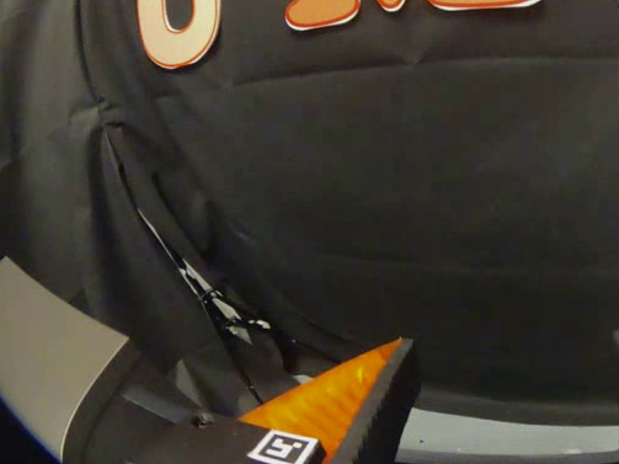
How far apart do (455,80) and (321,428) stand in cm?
53.8

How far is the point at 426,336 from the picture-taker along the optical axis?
87.7 cm

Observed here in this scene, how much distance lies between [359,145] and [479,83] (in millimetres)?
234

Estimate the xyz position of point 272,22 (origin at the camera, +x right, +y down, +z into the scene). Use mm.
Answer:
(-103, -388, 613)

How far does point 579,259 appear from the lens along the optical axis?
1.809 ft

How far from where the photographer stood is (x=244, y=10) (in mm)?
630

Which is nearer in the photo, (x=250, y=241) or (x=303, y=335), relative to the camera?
(x=250, y=241)

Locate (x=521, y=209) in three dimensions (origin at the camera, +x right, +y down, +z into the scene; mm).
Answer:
(324, -37, 558)

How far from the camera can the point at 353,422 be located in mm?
104

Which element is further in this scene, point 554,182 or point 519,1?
point 554,182

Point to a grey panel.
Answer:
(38, 351)

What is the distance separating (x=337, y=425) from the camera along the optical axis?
0.104 m

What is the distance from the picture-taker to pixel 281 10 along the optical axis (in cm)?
59.1

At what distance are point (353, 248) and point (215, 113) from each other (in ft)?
1.393

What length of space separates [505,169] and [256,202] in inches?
21.32

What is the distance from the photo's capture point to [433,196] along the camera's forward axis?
24.90 inches

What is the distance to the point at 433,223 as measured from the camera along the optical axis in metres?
0.666

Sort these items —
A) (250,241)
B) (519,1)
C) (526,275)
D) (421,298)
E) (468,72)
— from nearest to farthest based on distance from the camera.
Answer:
1. (519,1)
2. (468,72)
3. (526,275)
4. (421,298)
5. (250,241)
